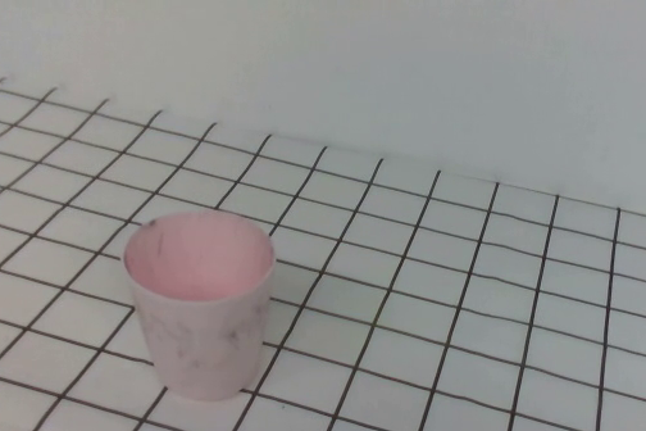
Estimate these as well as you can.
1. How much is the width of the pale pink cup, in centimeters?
about 6.6 cm
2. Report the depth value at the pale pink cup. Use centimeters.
about 42.7 cm
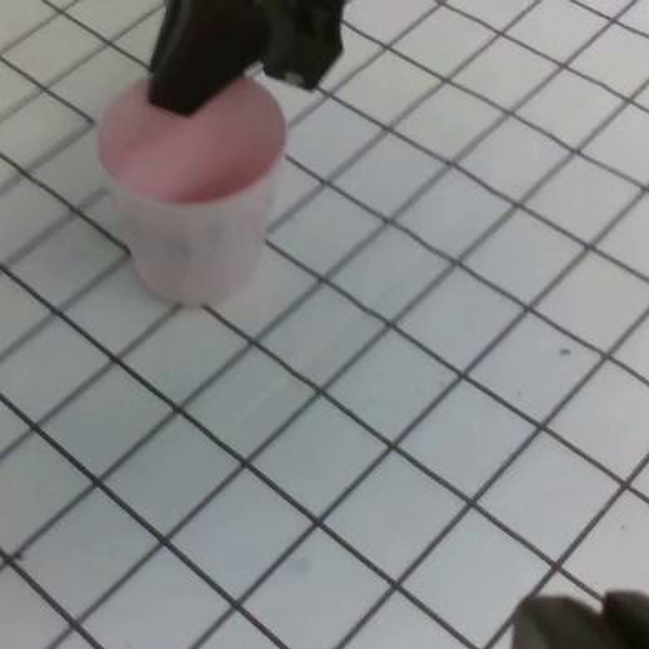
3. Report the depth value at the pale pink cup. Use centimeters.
about 44.0 cm
